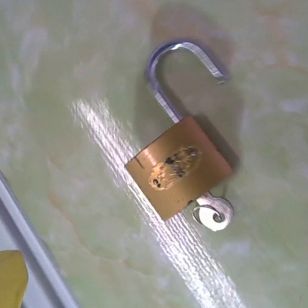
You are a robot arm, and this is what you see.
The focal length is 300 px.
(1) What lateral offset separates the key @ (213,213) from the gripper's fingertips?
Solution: right 1.0 in
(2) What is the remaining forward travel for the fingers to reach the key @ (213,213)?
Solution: 2.7 in
